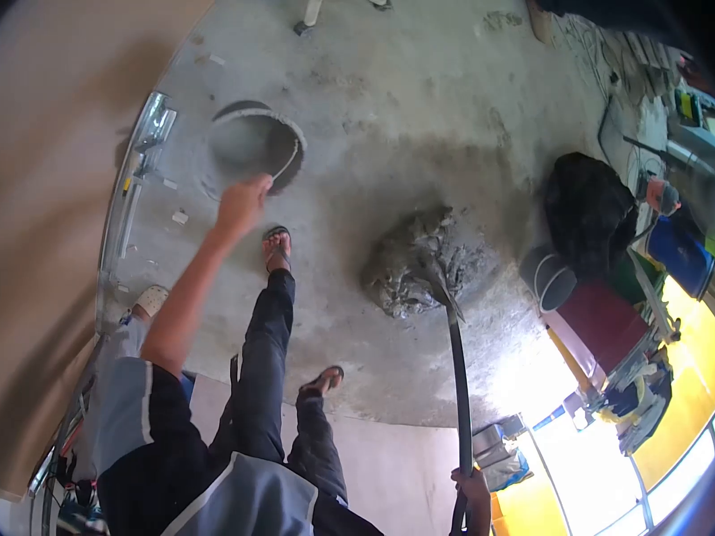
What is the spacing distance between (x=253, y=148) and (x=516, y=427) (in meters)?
3.21

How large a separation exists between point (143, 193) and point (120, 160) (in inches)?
6.02

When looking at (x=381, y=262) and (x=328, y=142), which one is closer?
(x=328, y=142)

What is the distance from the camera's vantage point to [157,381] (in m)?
0.21

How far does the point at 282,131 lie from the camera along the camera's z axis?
63.5 cm

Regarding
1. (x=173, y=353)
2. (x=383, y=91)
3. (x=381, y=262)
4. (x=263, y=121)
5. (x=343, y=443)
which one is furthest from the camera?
(x=343, y=443)

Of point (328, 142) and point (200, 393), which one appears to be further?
point (200, 393)

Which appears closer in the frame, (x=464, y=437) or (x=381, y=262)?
(x=464, y=437)

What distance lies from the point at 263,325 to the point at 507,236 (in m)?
1.05

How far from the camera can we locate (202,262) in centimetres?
38.7

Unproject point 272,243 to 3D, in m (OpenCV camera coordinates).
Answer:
(-0.286, -0.083, 0.901)

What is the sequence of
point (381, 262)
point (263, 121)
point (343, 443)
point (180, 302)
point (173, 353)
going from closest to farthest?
point (173, 353) → point (180, 302) → point (263, 121) → point (381, 262) → point (343, 443)

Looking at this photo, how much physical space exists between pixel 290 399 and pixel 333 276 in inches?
32.28

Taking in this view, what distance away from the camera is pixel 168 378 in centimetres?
23.1

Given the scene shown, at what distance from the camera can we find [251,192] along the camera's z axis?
42.5cm

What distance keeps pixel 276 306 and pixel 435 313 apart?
0.76m

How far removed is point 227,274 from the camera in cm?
100.4

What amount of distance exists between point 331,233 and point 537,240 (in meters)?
0.97

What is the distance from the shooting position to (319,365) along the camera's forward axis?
129.5 centimetres

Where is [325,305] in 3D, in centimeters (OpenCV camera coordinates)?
(-13.0, 15.3, 110.4)

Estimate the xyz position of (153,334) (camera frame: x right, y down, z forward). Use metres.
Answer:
(-0.287, 0.093, 0.303)

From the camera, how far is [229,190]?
0.42 meters

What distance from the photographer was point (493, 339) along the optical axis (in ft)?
4.77
